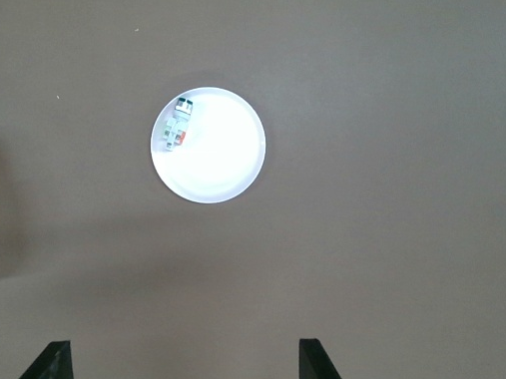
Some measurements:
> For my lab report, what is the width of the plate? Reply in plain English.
The real width of the plate is roughly 18.3 centimeters.
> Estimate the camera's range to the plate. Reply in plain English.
The plate is at a depth of 63.3 centimeters.
